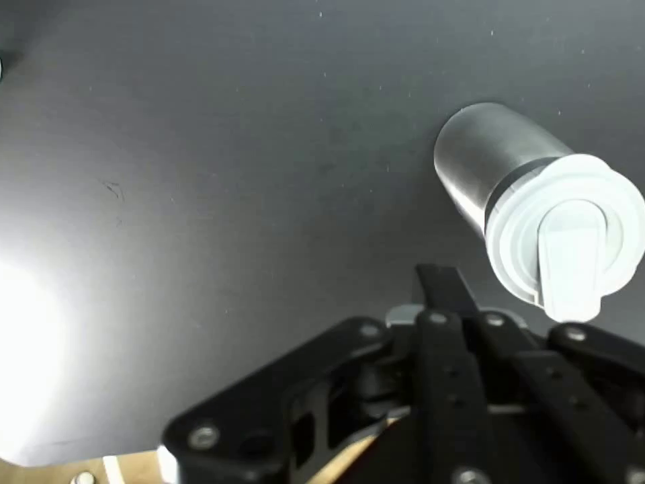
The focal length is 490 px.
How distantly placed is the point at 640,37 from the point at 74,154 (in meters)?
0.565

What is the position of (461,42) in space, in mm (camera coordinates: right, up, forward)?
(130, 186, 455)

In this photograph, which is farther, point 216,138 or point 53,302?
point 53,302

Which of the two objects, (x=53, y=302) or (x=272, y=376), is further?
(x=53, y=302)

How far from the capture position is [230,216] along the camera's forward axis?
0.541 metres

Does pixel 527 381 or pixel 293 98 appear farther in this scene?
pixel 293 98

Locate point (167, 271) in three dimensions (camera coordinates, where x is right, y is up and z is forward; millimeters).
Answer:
(-176, -33, 573)

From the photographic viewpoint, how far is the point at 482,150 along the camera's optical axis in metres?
0.358

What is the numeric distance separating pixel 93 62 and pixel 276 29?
18.2 centimetres

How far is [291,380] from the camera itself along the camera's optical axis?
0.101 meters

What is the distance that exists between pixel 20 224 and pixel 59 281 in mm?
75

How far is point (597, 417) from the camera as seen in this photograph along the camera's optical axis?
83 millimetres

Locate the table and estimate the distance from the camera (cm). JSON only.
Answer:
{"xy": [220, 201], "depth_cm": 53.5}

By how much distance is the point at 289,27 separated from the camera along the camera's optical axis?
0.463 metres

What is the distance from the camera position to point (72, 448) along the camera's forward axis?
27.20 inches

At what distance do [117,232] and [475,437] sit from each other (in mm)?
545

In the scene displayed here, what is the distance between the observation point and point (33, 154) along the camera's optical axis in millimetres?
532

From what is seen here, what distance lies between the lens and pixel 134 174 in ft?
1.743
